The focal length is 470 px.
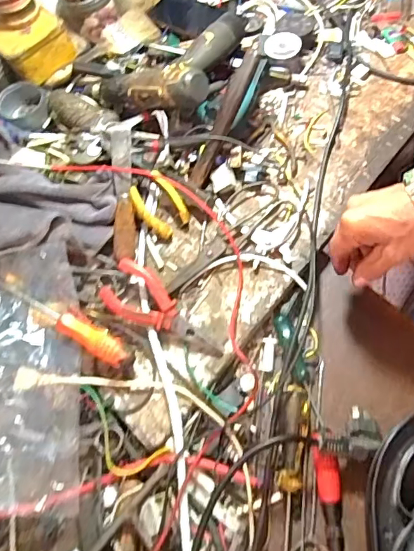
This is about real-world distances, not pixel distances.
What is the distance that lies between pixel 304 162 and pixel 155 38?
0.340m

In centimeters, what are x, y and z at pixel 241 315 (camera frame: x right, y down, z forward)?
(4.1, 3.3, 55.9)

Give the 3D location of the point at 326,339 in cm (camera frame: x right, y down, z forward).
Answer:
(13.8, 6.1, 56.8)

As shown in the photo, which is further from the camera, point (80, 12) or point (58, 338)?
point (80, 12)

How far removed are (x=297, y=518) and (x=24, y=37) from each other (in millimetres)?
696

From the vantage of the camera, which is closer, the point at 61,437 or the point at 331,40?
the point at 61,437

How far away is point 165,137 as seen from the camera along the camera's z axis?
0.582m

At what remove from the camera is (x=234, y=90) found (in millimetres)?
546

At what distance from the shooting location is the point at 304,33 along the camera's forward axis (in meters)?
0.649

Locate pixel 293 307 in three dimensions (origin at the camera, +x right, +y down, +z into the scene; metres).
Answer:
(0.103, 0.026, 0.573)

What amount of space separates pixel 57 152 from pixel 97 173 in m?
0.122

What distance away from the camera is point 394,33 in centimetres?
66.3

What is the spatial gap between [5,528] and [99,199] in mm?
336

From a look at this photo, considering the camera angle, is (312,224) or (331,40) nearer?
(312,224)

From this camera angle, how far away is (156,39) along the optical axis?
2.330 feet

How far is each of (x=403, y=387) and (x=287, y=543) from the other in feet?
0.608

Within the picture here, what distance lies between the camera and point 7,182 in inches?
22.07

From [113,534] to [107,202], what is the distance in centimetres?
32.4

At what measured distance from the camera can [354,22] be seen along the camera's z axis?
0.686m

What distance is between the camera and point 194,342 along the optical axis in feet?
1.805

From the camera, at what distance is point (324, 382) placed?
0.555 meters
